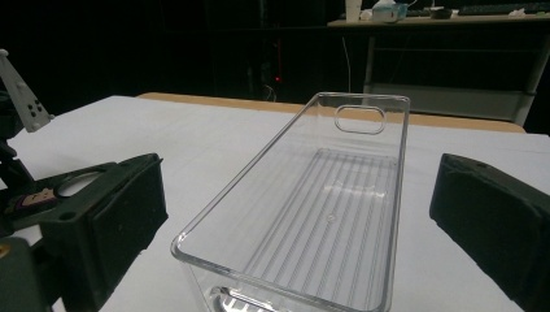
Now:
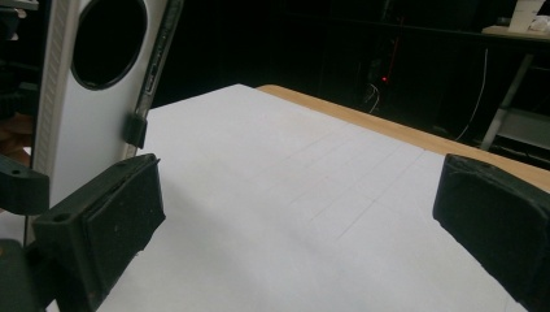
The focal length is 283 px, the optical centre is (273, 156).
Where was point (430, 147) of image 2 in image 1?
[268, 109]
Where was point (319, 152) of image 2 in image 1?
[174, 127]
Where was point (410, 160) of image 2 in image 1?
[245, 118]
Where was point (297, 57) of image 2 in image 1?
[189, 71]
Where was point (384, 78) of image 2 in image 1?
[277, 78]
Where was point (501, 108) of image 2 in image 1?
[365, 85]
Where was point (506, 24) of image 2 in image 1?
[344, 17]
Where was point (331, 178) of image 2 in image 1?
[179, 140]
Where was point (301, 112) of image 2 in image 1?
[166, 104]
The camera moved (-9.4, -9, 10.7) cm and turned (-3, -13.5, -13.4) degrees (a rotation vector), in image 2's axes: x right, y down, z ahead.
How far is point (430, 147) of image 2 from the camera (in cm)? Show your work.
Match in image 1: (268, 109)
Lens distortion: small
Corrected for the turn = (268, 109) rotated by (3, 13.5, 13.4) degrees = (349, 100)
Parallax in x = 349 - 430 = -81 px
Pixels from centre = 349 - 273 = 76 px
Depth = (focal length * move right - pixels from centre * move ahead) / parallax = (283 * (-9.4) - 76 * 10.7) / (-81) = (-2660.2 - 813.2) / (-81) = -3473.4 / (-81) = 42.9 cm
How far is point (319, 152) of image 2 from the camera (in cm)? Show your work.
Match in image 1: (174, 127)
Lens distortion: small
Corrected for the turn = (174, 127) rotated by (3, 13.5, 13.4) degrees = (254, 100)
Parallax in x = 254 - 319 = -65 px
Pixels from centre = 254 - 273 = -19 px
Depth = (focal length * move right - pixels from centre * move ahead) / parallax = (283 * (-9.4) - (-19) * 10.7) / (-65) = (-2660.2 - (-203.3)) / (-65) = -2456.9 / (-65) = 37.8 cm
